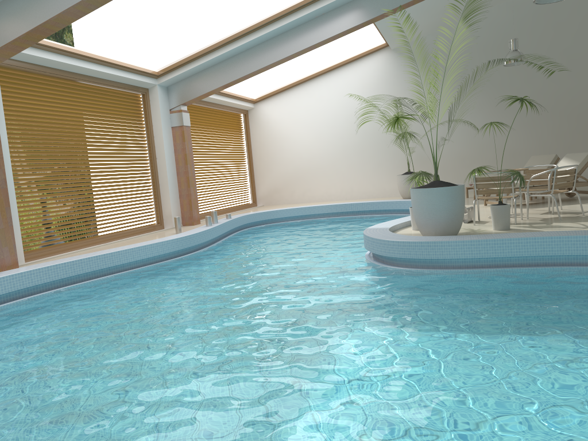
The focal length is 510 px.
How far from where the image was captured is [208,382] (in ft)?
10.3

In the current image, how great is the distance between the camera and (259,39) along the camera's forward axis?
33.1ft

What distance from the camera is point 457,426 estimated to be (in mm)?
2363

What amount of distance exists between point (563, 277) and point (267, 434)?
3.72 metres

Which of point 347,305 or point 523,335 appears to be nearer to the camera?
point 523,335

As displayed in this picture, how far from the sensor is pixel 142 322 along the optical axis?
4633mm

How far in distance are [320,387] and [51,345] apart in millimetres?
2488

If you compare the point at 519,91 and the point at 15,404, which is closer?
the point at 15,404

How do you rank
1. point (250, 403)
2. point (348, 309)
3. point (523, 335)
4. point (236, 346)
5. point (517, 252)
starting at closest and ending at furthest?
point (250, 403), point (523, 335), point (236, 346), point (348, 309), point (517, 252)

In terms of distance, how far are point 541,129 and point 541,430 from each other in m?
12.8

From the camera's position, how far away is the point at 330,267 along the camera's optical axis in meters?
6.46

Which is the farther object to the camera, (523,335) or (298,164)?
(298,164)

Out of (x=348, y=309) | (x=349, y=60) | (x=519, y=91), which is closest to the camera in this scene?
(x=348, y=309)

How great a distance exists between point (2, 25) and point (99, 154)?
12.3 feet

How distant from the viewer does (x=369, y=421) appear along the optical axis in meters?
2.48

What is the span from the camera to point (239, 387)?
3.03 m

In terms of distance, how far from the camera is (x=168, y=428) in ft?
8.53

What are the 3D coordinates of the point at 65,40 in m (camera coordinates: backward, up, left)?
(-20.62, 7.29, 9.26)

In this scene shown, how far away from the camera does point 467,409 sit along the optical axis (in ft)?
8.25

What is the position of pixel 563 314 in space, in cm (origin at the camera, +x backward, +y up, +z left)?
(-381, -71, -202)

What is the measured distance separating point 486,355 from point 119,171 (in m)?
8.63

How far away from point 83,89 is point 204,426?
8.20 m

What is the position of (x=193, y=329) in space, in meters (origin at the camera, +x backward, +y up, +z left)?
(-4.28, -0.92, 0.85)
